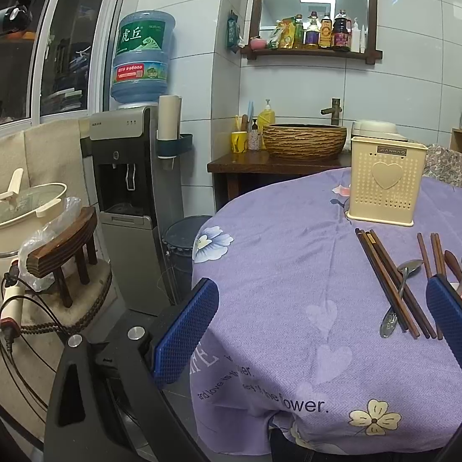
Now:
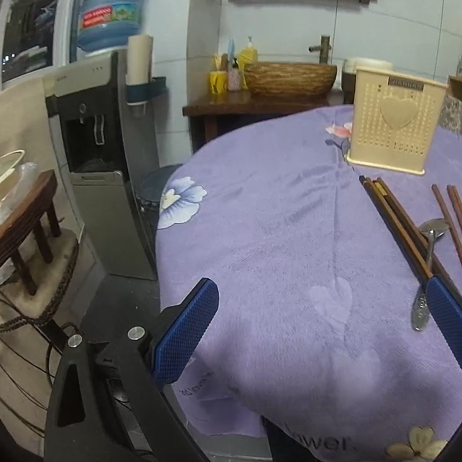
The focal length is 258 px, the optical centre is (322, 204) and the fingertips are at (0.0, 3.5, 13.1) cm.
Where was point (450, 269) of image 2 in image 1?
[419, 297]
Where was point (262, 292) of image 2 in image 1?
[272, 307]
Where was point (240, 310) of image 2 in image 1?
[256, 317]
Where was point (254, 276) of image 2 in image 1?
[267, 297]
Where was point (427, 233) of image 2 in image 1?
[402, 270]
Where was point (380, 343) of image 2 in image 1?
[354, 343]
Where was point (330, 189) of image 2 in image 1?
[330, 240]
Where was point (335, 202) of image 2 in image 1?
[333, 249]
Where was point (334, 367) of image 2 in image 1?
[317, 355]
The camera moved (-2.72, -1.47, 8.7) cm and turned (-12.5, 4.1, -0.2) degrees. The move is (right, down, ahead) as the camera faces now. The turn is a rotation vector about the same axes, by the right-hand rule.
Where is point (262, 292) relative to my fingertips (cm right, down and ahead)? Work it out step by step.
In image 1: (272, 307)
Lens distortion: too large to triangulate
Depth by eye ~ 18.7 cm
Right of the camera ~ -4.6 cm
Down from the camera ~ 6.8 cm
Offset = (right, down, depth) - fingertips = (-4.6, 6.8, 18.7) - (0.0, 3.5, 13.1) = (-4.6, 3.3, 5.6) cm
Is that point where the fingertips would close? no
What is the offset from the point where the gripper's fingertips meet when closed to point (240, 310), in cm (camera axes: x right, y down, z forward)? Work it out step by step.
In image 1: (256, 317)
Lens distortion: too large to triangulate
Depth by eye ~ 17.0 cm
Right of the camera ~ -6.0 cm
Down from the camera ~ 7.7 cm
Offset = (right, down, depth) - fingertips = (-6.0, 7.7, 17.0) - (0.0, 3.5, 13.1) = (-6.0, 4.2, 3.9) cm
Is that point where the fingertips would close? no
